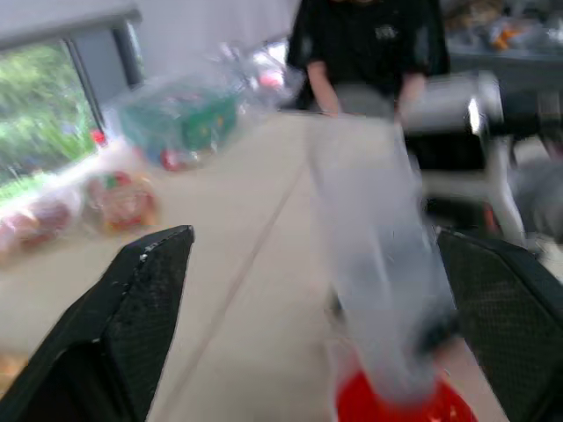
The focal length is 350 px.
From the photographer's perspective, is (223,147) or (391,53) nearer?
(223,147)

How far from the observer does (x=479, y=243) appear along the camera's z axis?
8.0cm

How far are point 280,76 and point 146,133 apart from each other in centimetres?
29.1

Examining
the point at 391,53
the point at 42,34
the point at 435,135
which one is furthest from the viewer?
the point at 391,53

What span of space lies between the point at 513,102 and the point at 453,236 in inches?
4.20

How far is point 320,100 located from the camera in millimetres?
1067

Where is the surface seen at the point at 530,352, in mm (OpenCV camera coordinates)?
(46, 26, 63)

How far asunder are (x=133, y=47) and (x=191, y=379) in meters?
0.843

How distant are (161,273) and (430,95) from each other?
0.165m

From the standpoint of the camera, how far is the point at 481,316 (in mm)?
79

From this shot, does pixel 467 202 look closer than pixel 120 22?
Yes

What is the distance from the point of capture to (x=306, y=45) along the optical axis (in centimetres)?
108.5

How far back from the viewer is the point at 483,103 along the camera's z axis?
0.159 meters

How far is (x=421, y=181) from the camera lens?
7.59 inches

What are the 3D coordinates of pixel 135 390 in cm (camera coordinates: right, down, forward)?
(-2.7, 3.3, 6.5)

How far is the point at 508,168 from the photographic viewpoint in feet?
0.570

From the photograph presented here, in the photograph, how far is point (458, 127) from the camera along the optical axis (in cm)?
16.3

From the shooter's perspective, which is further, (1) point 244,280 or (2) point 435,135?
(1) point 244,280

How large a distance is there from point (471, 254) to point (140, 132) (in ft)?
1.715

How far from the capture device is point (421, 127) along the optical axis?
176 mm

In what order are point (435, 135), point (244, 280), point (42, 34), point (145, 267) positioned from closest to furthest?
point (145, 267) → point (435, 135) → point (244, 280) → point (42, 34)

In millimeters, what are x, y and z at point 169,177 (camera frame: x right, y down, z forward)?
(-169, -55, 528)
